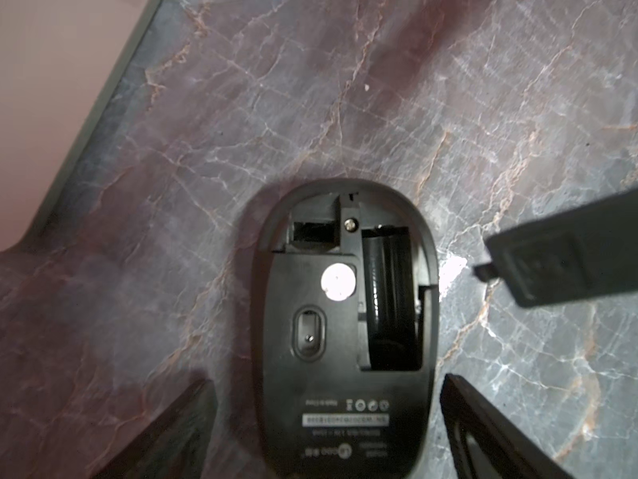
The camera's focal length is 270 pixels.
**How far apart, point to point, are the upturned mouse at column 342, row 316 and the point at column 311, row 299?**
1.0 cm

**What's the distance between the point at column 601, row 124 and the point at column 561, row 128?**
2.4 cm

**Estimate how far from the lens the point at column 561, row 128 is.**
12.6 cm

